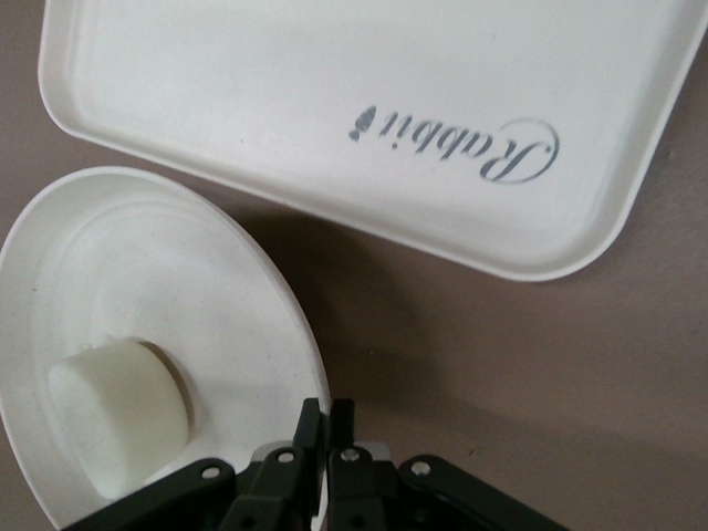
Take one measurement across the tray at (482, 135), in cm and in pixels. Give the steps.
Real size: about 27.5 cm
Edge pixels: (87, 140), (657, 140)
Size in the image = 657 - 87 = 570 px
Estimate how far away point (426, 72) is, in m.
0.18
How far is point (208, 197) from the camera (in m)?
0.23
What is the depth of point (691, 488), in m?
0.17
